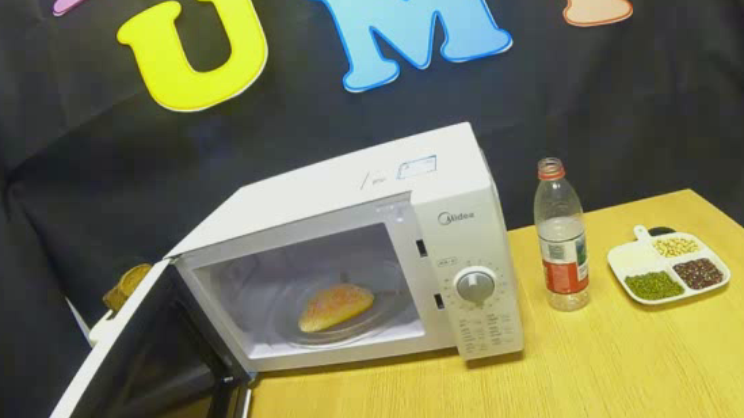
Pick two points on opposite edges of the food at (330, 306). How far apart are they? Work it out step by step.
Actual size ~ 11.7 cm
Opposite edges: (299, 320), (368, 290)
Size in pixels = sqrt((368 - 299)**2 + (320 - 290)**2) = 75 px
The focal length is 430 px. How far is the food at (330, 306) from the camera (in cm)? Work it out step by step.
Distance = focal length * actual size / size in pixels = 430 * 11.7 / 75 = 67.1 cm
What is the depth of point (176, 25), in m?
0.68
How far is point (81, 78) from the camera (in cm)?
71.3
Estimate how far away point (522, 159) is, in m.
0.78
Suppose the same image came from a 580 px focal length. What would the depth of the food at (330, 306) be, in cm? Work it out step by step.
Distance = focal length * actual size / size in pixels = 580 * 11.7 / 75 = 90.5 cm
